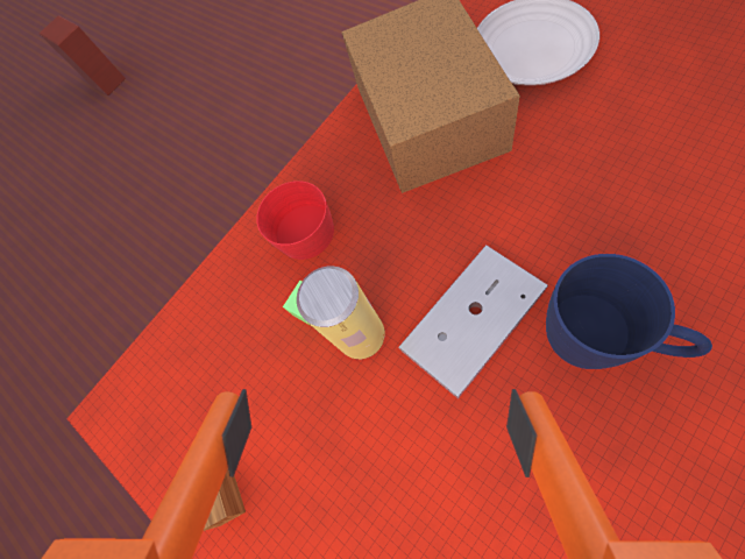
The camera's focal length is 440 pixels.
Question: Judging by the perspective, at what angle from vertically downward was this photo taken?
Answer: 25 deg.

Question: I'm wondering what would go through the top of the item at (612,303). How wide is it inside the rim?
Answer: 8.4 centimetres.

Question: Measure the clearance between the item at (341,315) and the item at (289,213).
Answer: 8.4 centimetres.

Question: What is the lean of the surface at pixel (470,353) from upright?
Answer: 90 deg.

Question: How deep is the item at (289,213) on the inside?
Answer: 4.5 centimetres.

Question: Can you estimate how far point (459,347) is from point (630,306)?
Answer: 16.3 centimetres.

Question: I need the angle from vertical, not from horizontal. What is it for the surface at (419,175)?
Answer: 0 deg.

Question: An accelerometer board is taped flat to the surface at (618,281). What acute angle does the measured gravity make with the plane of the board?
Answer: 4 deg.

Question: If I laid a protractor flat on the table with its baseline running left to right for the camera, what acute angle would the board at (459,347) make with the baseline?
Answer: 48 deg.

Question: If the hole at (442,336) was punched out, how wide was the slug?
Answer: 1.0 centimetres.

